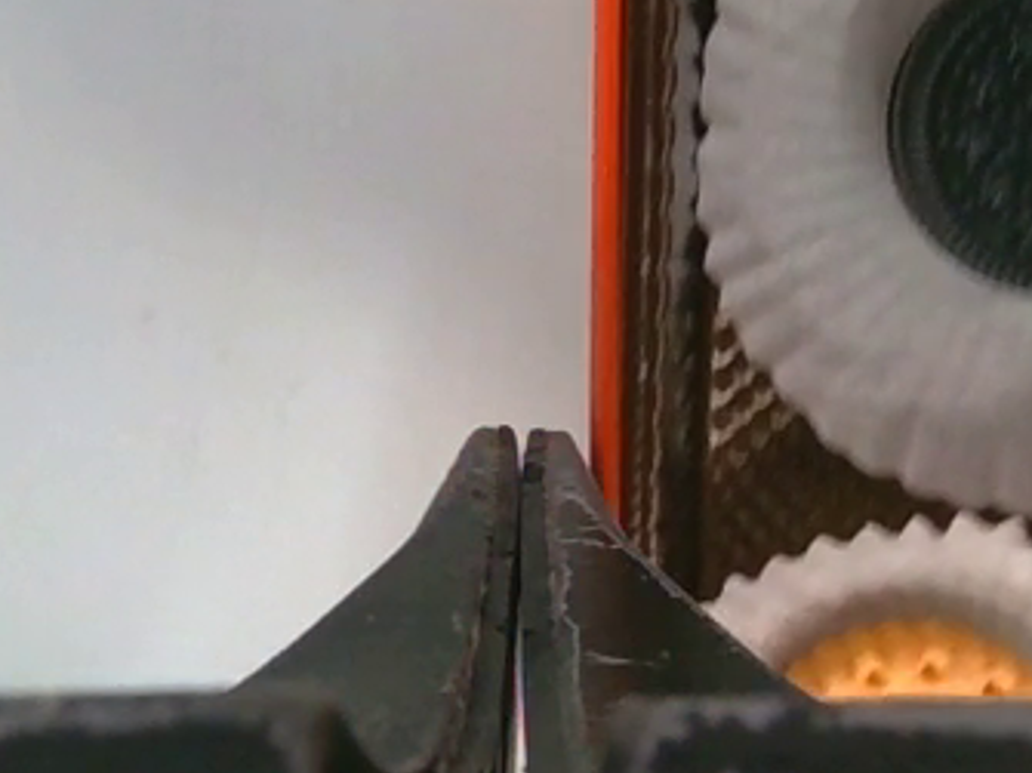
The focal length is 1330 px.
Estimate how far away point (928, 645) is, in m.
0.183
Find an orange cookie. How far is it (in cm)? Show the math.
Pixel: (907, 657)
Endpoints: (796, 659), (1027, 659)
Span in pixels = 1027 - 796 = 231 px
True span: about 3.1 cm
Depth = focal length * true span / span in pixels = 1330 * 3.1 / 231 = 17.8 cm
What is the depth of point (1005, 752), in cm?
3.3
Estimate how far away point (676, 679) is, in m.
0.081
